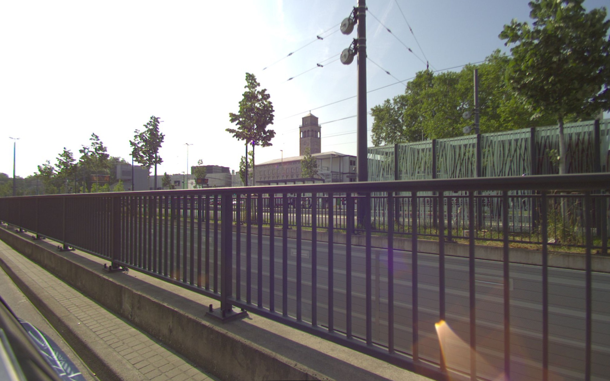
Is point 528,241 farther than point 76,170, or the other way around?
point 76,170

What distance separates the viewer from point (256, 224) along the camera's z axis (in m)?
12.4

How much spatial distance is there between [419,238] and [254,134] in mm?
8223

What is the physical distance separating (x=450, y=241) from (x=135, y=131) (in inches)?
750

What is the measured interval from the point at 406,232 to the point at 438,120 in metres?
35.5

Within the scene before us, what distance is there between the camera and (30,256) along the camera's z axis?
6828mm

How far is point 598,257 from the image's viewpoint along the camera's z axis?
5.30 metres

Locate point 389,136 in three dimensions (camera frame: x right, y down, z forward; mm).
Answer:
(14552, -8410, 52032)

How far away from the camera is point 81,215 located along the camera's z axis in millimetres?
5073

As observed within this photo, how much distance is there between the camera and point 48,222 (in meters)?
6.48

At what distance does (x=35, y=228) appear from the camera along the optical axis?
295 inches

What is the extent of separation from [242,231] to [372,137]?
46.8 m

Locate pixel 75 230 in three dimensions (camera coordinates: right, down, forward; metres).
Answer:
(-3.73, 0.66, 5.26)

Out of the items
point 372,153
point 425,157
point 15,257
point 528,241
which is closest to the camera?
point 528,241

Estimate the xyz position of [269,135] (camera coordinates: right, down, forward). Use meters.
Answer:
(-1.22, -2.09, 12.69)

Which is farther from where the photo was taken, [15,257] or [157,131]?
[157,131]

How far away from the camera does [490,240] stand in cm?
657

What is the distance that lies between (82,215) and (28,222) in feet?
16.1

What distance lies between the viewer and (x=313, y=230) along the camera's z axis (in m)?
10.0

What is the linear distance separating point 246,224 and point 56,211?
6.85 meters

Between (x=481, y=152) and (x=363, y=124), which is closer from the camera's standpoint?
(x=481, y=152)

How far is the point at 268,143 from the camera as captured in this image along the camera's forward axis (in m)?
13.1

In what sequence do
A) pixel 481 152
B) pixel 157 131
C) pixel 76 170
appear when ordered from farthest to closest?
1. pixel 76 170
2. pixel 157 131
3. pixel 481 152
